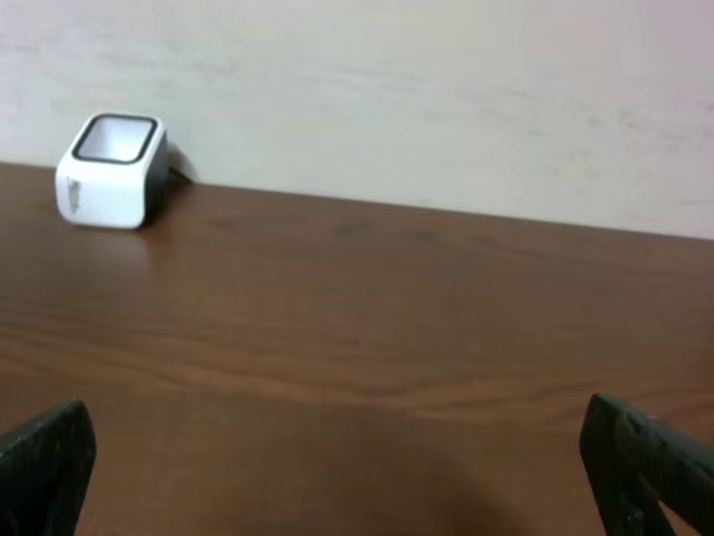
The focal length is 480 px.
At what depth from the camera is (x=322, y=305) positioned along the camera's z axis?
403 mm

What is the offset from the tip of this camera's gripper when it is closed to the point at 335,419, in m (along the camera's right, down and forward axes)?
(-0.009, 0.060, 0.207)

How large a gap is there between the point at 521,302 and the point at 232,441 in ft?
0.919

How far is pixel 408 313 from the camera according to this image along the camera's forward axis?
40.6 centimetres

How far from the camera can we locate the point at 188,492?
0.814ft

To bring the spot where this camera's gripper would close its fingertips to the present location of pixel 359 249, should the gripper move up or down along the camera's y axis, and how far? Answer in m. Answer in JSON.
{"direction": "up", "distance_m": 0.053}

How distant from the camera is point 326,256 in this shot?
47.1cm

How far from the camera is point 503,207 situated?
23.72 inches

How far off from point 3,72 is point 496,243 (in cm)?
59.7

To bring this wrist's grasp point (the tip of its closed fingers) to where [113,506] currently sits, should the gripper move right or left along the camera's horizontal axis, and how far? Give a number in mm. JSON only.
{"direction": "left", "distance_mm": 117}

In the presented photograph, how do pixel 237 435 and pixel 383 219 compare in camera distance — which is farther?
pixel 383 219

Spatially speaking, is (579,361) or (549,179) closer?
(579,361)

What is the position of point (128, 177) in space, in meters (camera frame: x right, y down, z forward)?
(-0.217, -0.085, 0.446)

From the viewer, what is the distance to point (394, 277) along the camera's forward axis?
0.453m

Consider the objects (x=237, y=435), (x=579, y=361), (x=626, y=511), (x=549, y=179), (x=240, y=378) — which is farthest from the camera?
(x=549, y=179)

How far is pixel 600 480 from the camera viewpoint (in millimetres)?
92

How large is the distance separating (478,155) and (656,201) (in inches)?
8.87

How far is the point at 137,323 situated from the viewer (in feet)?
1.166

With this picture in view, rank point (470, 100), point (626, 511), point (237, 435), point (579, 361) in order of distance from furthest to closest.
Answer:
point (470, 100), point (579, 361), point (237, 435), point (626, 511)

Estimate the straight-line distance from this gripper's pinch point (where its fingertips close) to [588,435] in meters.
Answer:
0.050

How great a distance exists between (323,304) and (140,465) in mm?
188

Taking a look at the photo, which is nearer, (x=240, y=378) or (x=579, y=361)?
(x=240, y=378)

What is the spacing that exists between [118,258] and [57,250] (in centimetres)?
5.8

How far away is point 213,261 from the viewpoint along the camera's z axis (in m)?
0.441

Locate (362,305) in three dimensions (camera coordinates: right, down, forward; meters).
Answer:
(0.004, 0.032, 0.409)

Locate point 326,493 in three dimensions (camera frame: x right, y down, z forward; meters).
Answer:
(-0.016, 0.121, 0.257)

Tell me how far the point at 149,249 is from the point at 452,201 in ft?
1.164
